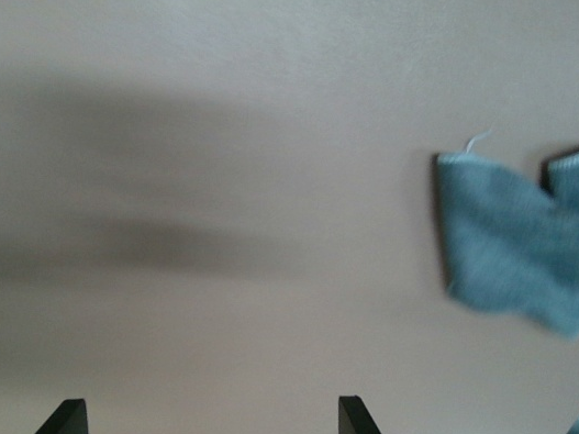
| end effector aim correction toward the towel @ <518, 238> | Right 9.5 inches; up 1.7 inches. |
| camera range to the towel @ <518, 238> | 13.8 inches. |
